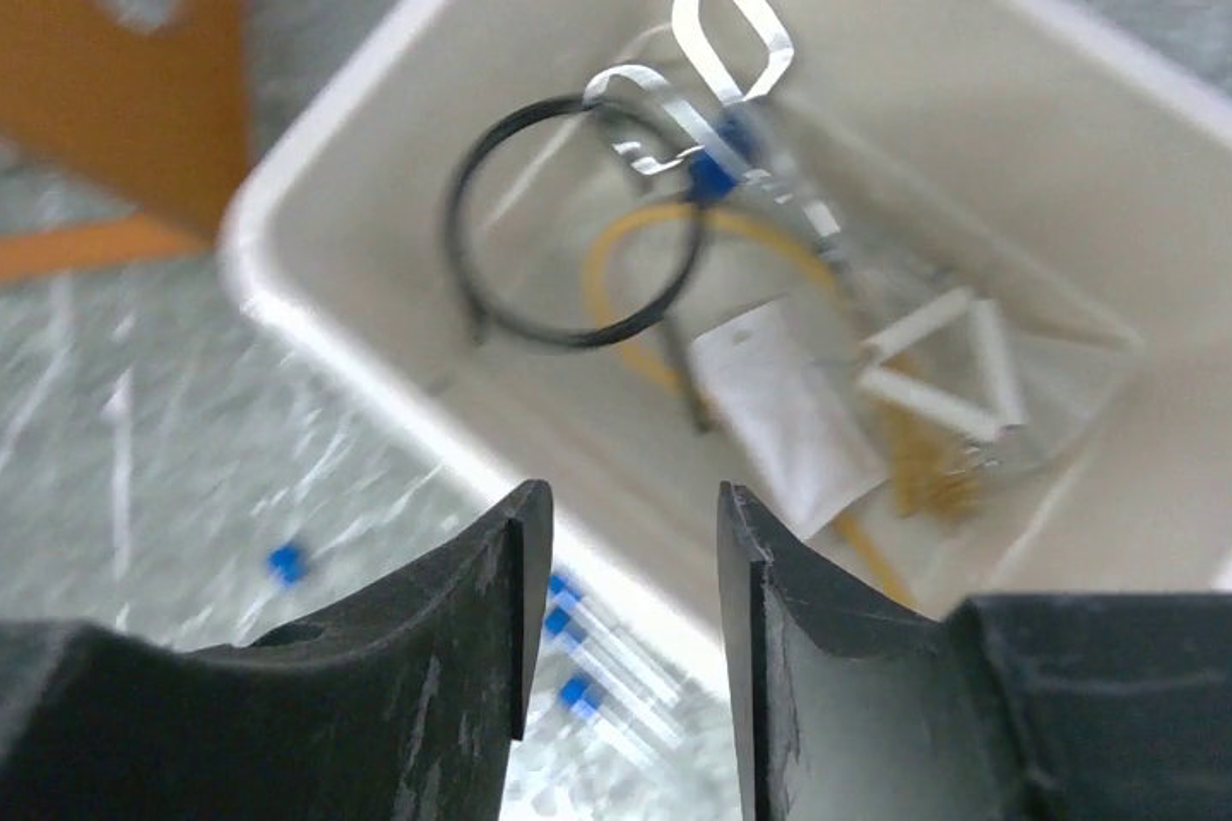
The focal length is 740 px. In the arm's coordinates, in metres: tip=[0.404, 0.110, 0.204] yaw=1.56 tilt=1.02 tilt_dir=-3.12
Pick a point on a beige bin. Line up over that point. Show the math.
Beige bin: pixel (1005, 135)
Spot straight below the gripper: (676, 511)
Gap right in the picture ≈ 0.119 m
Gap up in the picture ≈ 0.128 m
Picture right, in the arm's axes = (cos(yaw), sin(yaw)) = (cos(1.56), sin(1.56)) = (0.011, 1.000)
Picture up, in the arm's axes = (-sin(yaw), cos(yaw)) = (-1.000, 0.011)
Move = gap right * picture right + gap up * picture up = 0.119 * (0.011, 1.000) + 0.128 * (-1.000, 0.011) = (-0.127, 0.120) m
New position = tip + move = (0.404, 0.110) + (-0.127, 0.120) = (0.277, 0.230) m
Distance to move = sqrt((-0.127)^2 + 0.120^2) = 0.175 m
Lined up before the move (within 0.02 m)? 0.175 >= 0.02, so no
